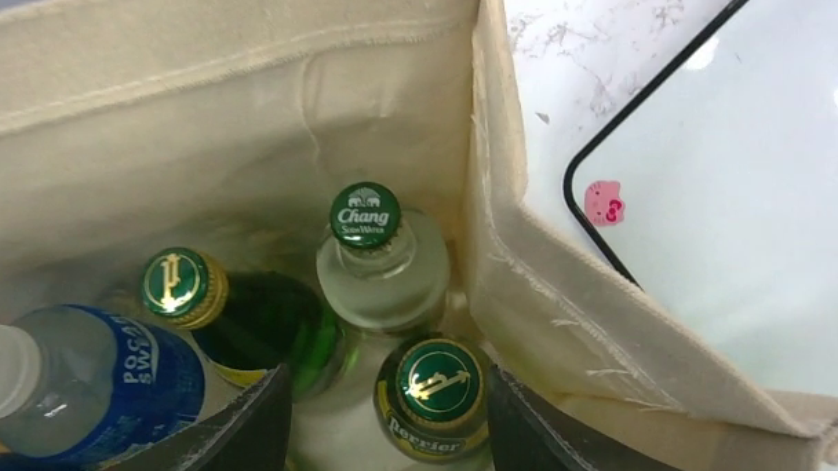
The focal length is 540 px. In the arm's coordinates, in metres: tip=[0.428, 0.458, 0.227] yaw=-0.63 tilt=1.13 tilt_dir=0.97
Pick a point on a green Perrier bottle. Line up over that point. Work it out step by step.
Green Perrier bottle: pixel (257, 320)
Going straight down, the gripper lands at: (392, 390)
Offset right in the picture ≈ -0.062 m
Offset up in the picture ≈ 0.038 m
Picture right, in the arm's axes = (cos(yaw), sin(yaw)) = (cos(-0.63), sin(-0.63)) = (0.808, -0.589)
Picture up, in the arm's axes = (-sin(yaw), cos(yaw)) = (0.589, 0.808)
Move = offset right × picture right + offset up × picture up = -0.062 × (0.808, -0.589) + 0.038 × (0.589, 0.808) = (-0.028, 0.067) m
New position = tip + move = (0.428, 0.458) + (-0.028, 0.067) = (0.400, 0.525) m
Length of the move = √((-0.028)² + 0.067²) = 0.073 m
Lined up before the move (within 0.02 m)? 0.073 ≥ 0.02, so no
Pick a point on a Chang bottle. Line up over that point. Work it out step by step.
Chang bottle: pixel (383, 258)
Going straight down, the gripper lands at: (392, 390)
Offset right in the picture ≈ -0.005 m
Offset up in the picture ≈ 0.054 m
Picture right, in the arm's axes = (cos(yaw), sin(yaw)) = (cos(-0.63), sin(-0.63)) = (0.808, -0.589)
Picture up, in the arm's axes = (-sin(yaw), cos(yaw)) = (0.589, 0.808)
Move = offset right × picture right + offset up × picture up = -0.005 × (0.808, -0.589) + 0.054 × (0.589, 0.808) = (0.028, 0.047) m
New position = tip + move = (0.428, 0.458) + (0.028, 0.047) = (0.456, 0.505) m
Length of the move = √(0.028² + 0.047²) = 0.055 m
Lined up before the move (within 0.02 m)? 0.055 ≥ 0.02, so no
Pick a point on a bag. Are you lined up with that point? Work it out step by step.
Bag: pixel (146, 113)
Going straight down, the gripper lands at: (392, 390)
Offset right in the picture ≈ -0.065 m
Offset up in the picture ≈ 0.072 m
Picture right, in the arm's axes = (cos(yaw), sin(yaw)) = (cos(-0.63), sin(-0.63)) = (0.808, -0.589)
Picture up, in the arm's axes = (-sin(yaw), cos(yaw)) = (0.589, 0.808)
Move = offset right × picture right + offset up × picture up = -0.065 × (0.808, -0.589) + 0.072 × (0.589, 0.808) = (-0.010, 0.096) m
New position = tip + move = (0.428, 0.458) + (-0.010, 0.096) = (0.418, 0.554) m
Length of the move = √((-0.010)² + 0.096²) = 0.097 m
Lined up (within 0.02 m)? 0.097 ≥ 0.02, so no
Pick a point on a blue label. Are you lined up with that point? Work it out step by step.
Blue label: pixel (156, 398)
Going straight down, the gripper lands at: (392, 390)
Offset right in the picture ≈ -0.100 m
Offset up in the picture ≈ 0.004 m
Picture right, in the arm's axes = (cos(yaw), sin(yaw)) = (cos(-0.63), sin(-0.63)) = (0.808, -0.589)
Picture up, in the arm's axes = (-sin(yaw), cos(yaw)) = (0.589, 0.808)
Move = offset right × picture right + offset up × picture up = -0.100 × (0.808, -0.589) + 0.004 × (0.589, 0.808) = (-0.078, 0.062) m
New position = tip + move = (0.428, 0.458) + (-0.078, 0.062) = (0.350, 0.520) m
Length of the move = √((-0.078)² + 0.062²) = 0.100 m
Lined up (within 0.02 m)? 0.100 ≥ 0.02, so no
